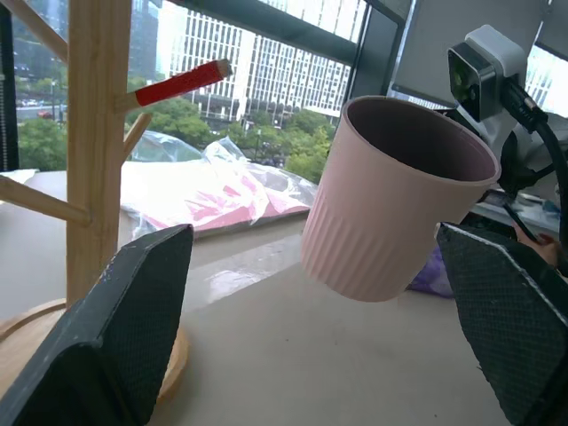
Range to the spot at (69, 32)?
From the viewpoint of this photo, the spot at (69, 32) is 174 mm away.
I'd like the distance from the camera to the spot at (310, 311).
The spot at (310, 311) appears at a camera distance of 341 mm.
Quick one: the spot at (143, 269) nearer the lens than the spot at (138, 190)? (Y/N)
Y
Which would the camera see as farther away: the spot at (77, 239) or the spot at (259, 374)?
Measured from the camera, the farther of the spot at (77, 239) and the spot at (259, 374) is the spot at (259, 374).
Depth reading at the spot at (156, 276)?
Relative to the camera, the spot at (156, 276) sits at a depth of 73 mm.
